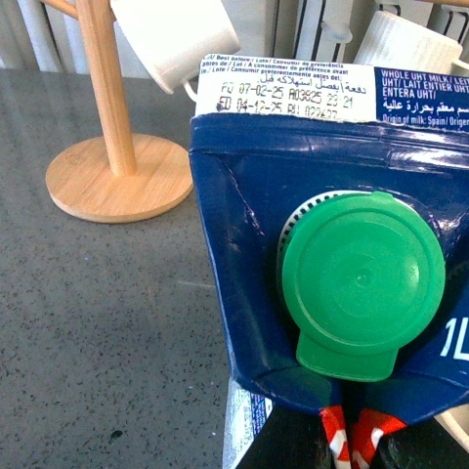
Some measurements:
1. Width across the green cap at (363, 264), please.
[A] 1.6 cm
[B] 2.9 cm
[B] 2.9 cm
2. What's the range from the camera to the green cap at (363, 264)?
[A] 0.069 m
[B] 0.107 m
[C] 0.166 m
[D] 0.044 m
[A] 0.069 m
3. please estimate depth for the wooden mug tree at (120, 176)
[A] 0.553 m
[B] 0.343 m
[B] 0.343 m
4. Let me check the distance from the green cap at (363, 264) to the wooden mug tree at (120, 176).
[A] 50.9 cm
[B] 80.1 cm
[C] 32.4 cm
[C] 32.4 cm
